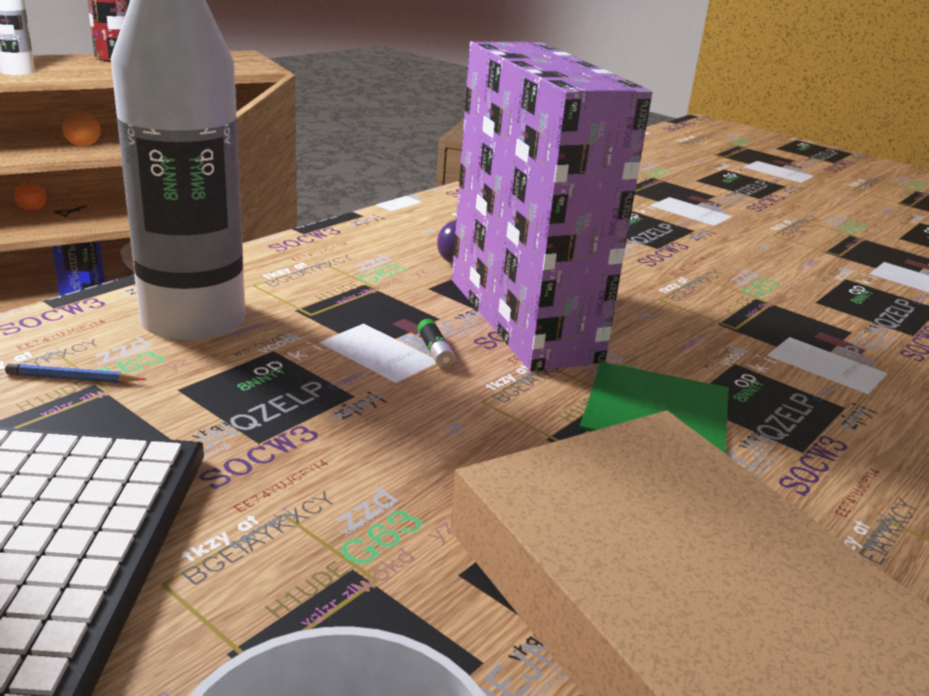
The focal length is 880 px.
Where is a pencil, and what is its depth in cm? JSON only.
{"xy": [70, 373], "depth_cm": 56.7}
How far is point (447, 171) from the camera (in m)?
2.100
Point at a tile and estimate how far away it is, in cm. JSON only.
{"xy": [655, 394], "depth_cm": 60.6}
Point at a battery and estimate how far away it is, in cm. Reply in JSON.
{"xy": [435, 343], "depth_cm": 62.4}
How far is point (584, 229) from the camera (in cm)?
58.4
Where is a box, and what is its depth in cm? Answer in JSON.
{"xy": [546, 198], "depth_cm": 57.2}
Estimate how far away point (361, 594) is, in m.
0.423
